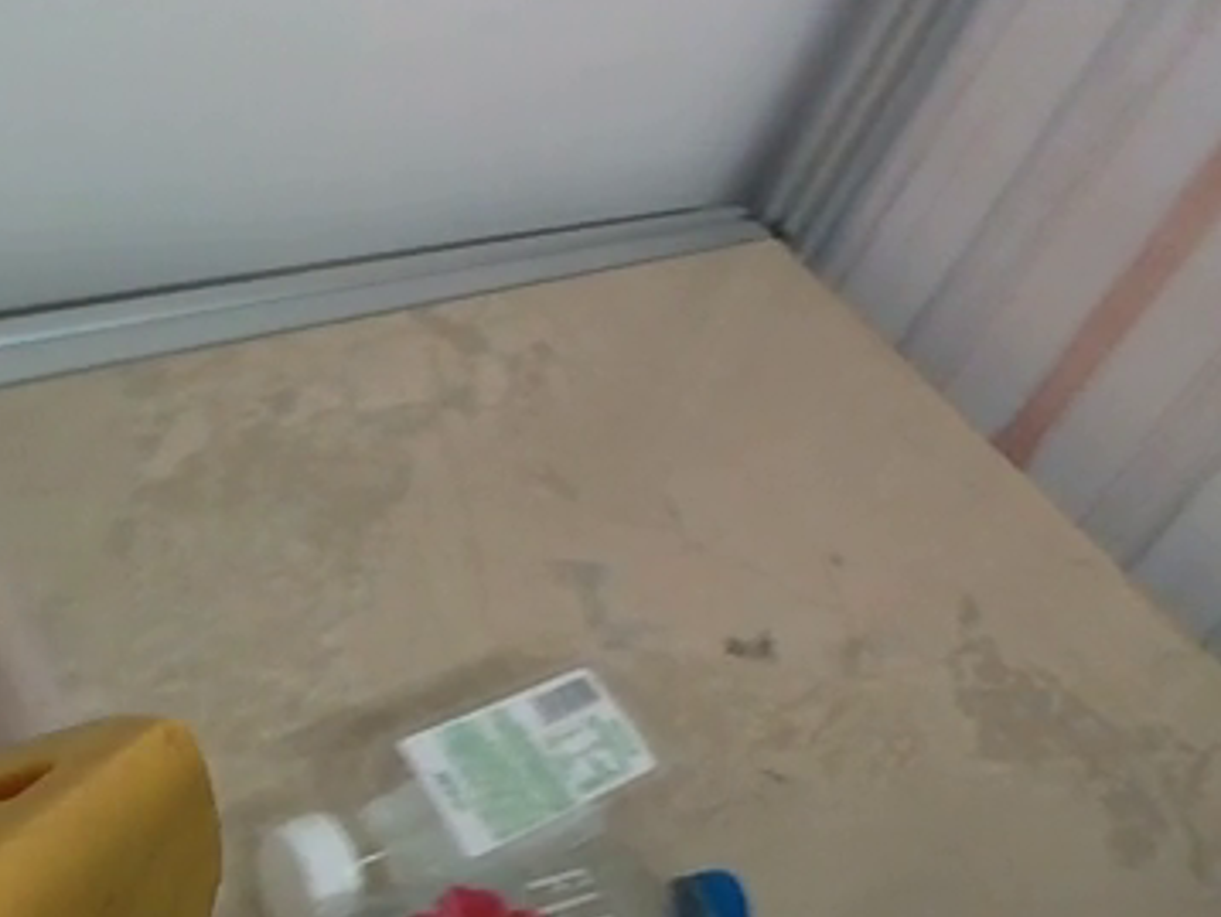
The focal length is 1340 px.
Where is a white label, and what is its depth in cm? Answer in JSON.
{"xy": [506, 768], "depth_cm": 50.1}
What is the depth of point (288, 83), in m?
0.711
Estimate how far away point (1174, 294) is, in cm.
91.9
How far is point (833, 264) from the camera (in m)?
1.080
